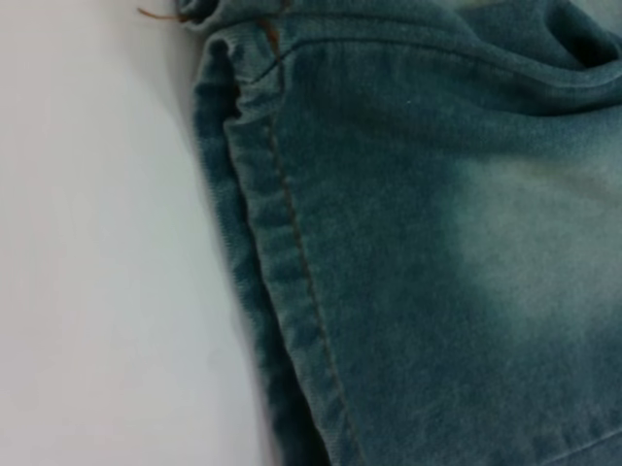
(1) Give an estimate of the distance between the spot at pixel [200, 210] and the spot at pixel [290, 407]. [centimetres]
Solution: 6.6
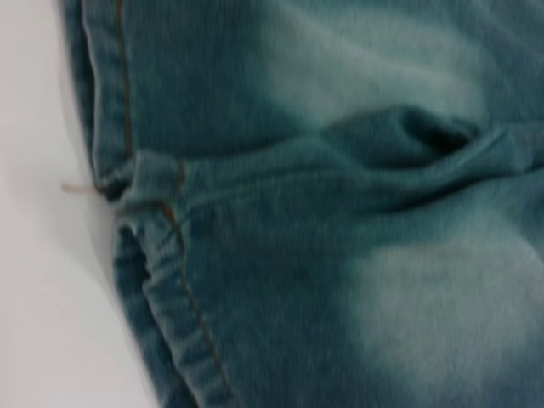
(2) Give an estimate of the distance between the spot at pixel [196, 340] and the spot at pixel [328, 348]. [centimetres]
Solution: 6.3
